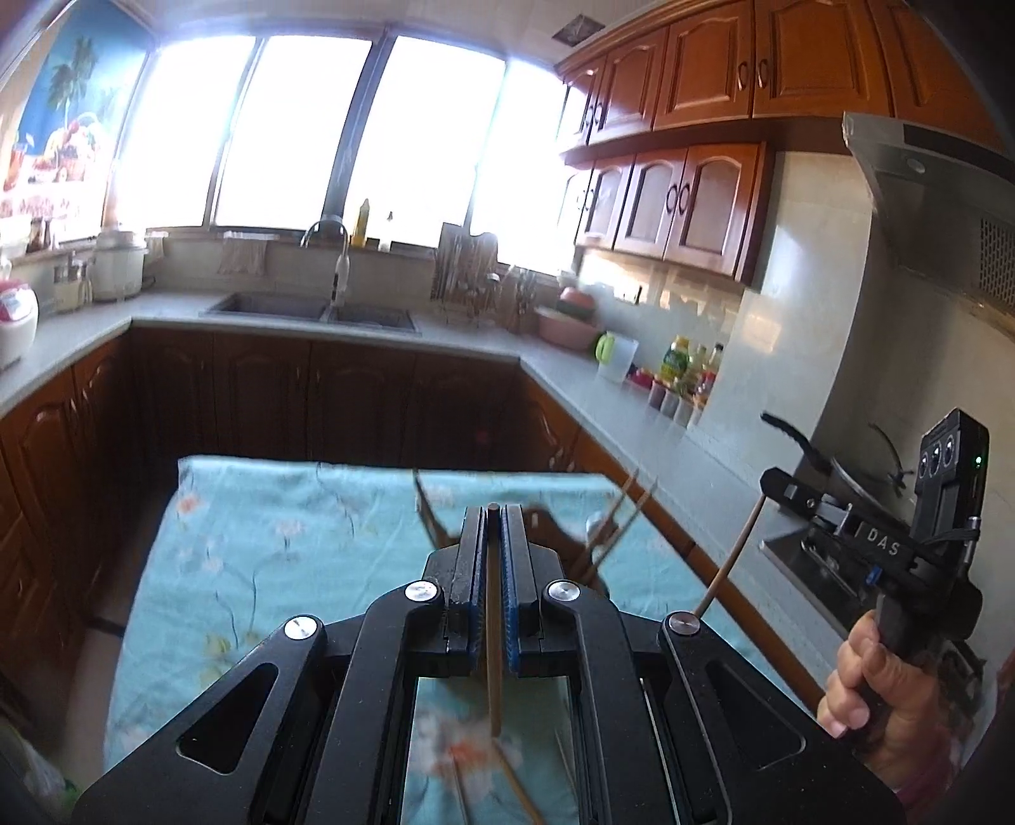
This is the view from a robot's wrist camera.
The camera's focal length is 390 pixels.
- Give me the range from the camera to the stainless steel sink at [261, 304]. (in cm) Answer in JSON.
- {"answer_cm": 132.9}
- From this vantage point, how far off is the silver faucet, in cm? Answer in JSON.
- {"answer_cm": 145.5}
